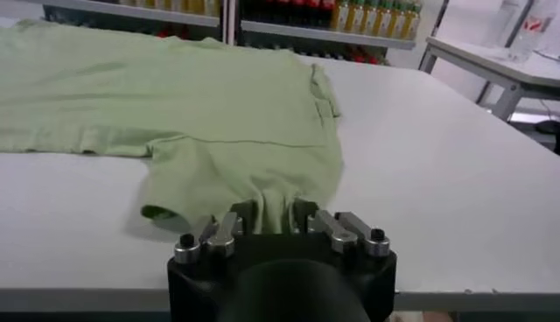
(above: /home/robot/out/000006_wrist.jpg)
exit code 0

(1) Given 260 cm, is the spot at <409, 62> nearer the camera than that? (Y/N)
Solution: Y
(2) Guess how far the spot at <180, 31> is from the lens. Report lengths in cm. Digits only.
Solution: 134
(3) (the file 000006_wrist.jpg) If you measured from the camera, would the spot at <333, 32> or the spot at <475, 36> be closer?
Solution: spot at <333, 32>
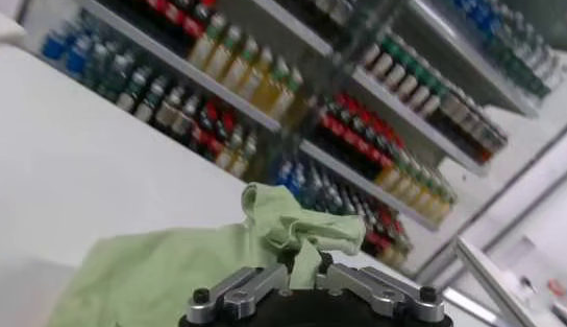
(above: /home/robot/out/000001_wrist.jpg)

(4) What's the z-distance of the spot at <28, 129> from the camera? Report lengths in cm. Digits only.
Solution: 38
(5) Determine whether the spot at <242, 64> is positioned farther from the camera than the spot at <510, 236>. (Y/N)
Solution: N
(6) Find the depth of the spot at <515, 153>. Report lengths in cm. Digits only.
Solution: 157
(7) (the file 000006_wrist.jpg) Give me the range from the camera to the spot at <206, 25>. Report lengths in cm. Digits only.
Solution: 137
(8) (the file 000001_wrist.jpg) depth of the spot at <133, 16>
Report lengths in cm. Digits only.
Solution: 121
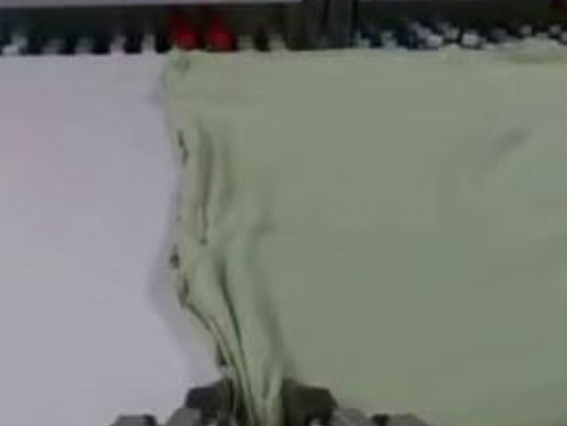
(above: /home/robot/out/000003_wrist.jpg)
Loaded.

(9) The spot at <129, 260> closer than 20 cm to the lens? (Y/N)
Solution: N
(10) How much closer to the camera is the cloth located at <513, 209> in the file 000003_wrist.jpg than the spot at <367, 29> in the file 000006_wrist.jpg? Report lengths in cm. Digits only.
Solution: 102
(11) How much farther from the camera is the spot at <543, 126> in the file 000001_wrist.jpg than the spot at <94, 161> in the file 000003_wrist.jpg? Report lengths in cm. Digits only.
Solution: 113
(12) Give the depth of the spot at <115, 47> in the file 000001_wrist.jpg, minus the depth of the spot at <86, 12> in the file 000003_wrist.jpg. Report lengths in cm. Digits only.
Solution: -23
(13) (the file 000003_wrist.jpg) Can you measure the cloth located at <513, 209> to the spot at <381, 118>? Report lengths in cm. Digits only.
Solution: 14
